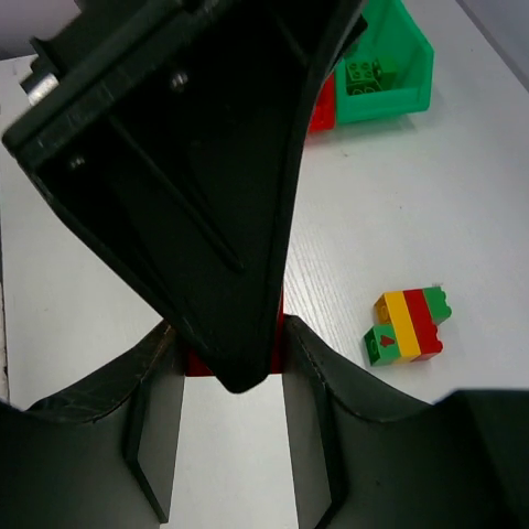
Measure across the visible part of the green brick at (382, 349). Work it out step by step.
Actual span ~ 3.7 cm
Opposite edges: (376, 325), (387, 364)
Span in the image = sqrt((387 - 376)**2 + (364 - 325)**2) = 41 px
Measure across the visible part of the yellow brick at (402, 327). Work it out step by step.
Actual span ~ 6.5 cm
Opposite edges: (395, 292), (409, 360)
Span in the image = sqrt((409 - 395)**2 + (360 - 292)**2) = 69 px
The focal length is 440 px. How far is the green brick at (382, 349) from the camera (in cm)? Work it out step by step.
Depth = focal length * actual span / span in the image = 440 * 3.7 / 41 = 39.7 cm
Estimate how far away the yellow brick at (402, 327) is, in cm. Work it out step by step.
Depth = focal length * actual span / span in the image = 440 * 6.5 / 69 = 41.4 cm
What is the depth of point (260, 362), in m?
0.117
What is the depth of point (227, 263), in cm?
10.9
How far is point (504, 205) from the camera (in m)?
0.499
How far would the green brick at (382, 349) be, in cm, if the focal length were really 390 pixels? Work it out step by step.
Depth = focal length * actual span / span in the image = 390 * 3.7 / 41 = 35.2 cm
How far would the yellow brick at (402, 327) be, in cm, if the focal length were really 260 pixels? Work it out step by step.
Depth = focal length * actual span / span in the image = 260 * 6.5 / 69 = 24.5 cm
